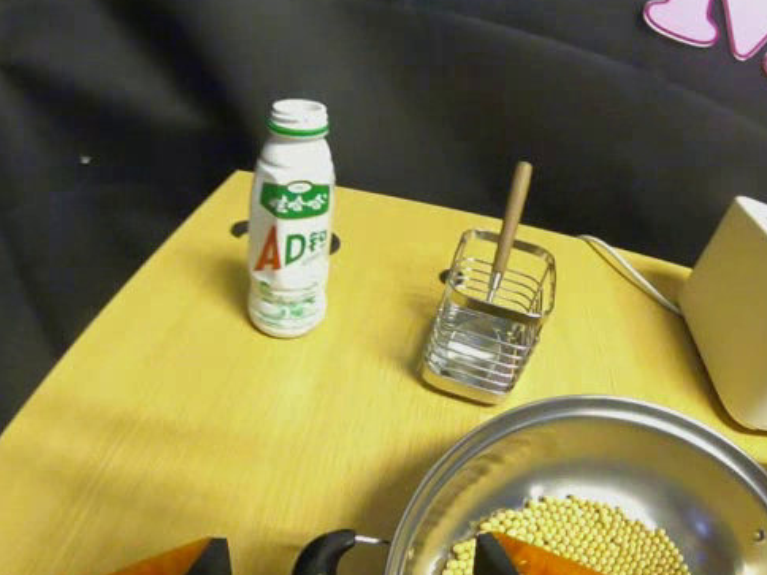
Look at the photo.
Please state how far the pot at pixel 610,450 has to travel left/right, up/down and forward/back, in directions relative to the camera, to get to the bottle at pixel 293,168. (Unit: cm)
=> left 20.6 cm, then up 20.7 cm, then forward 2.0 cm
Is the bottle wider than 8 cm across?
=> nope
